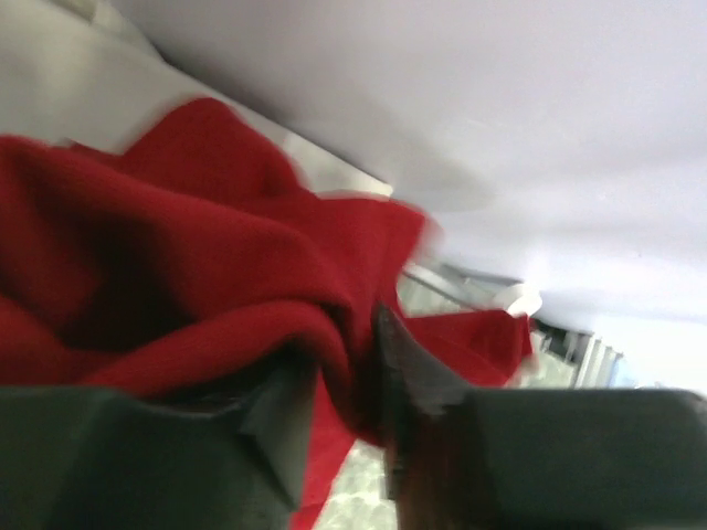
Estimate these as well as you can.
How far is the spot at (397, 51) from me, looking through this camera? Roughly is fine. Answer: roughly 14 centimeters
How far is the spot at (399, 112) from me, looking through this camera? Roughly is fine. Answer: roughly 17 centimeters
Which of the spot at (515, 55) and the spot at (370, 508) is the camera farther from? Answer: the spot at (370, 508)
